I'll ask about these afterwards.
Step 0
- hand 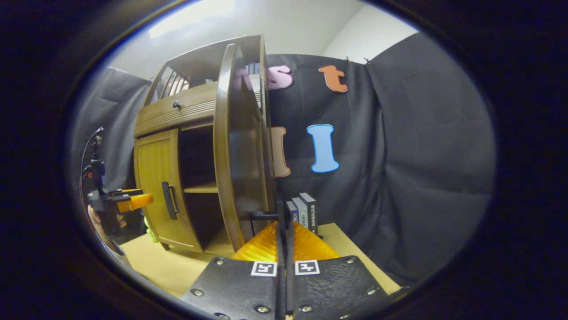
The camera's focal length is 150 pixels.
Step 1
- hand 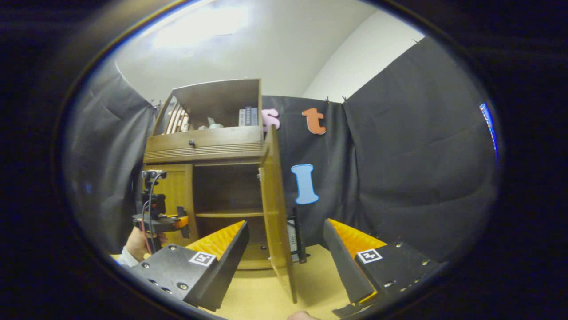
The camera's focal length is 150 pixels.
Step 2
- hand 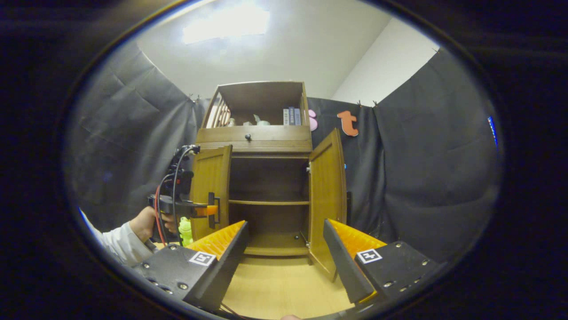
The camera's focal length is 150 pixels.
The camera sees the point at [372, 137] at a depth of 1071 millimeters.
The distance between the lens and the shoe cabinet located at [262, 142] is 619 millimeters.
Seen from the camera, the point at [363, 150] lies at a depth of 1055 millimeters.
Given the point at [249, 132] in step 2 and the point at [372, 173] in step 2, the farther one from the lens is the point at [372, 173] in step 2.
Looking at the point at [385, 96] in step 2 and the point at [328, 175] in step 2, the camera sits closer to the point at [328, 175] in step 2.
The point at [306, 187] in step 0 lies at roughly 787 millimeters from the camera.
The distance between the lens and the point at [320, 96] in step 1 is 1845 millimeters.
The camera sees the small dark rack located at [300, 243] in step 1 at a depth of 597 millimeters.
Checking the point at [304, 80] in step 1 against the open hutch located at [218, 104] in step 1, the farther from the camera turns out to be the point at [304, 80] in step 1.
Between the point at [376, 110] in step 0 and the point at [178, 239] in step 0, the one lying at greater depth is the point at [376, 110] in step 0.
